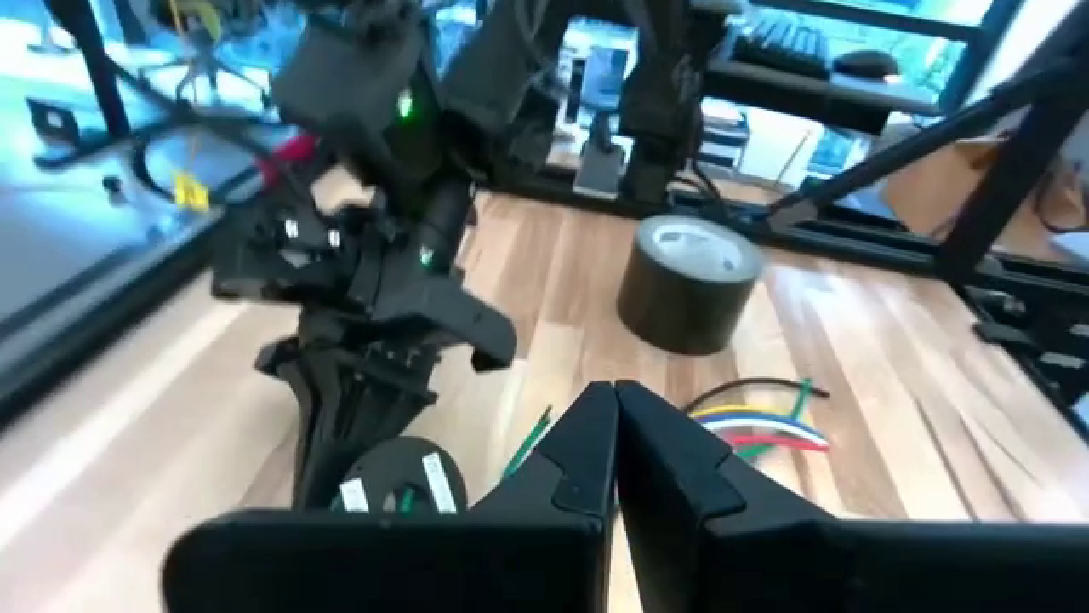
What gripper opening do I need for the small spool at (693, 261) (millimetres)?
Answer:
Approx. 98 millimetres
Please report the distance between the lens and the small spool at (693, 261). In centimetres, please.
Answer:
Approx. 44.1 centimetres
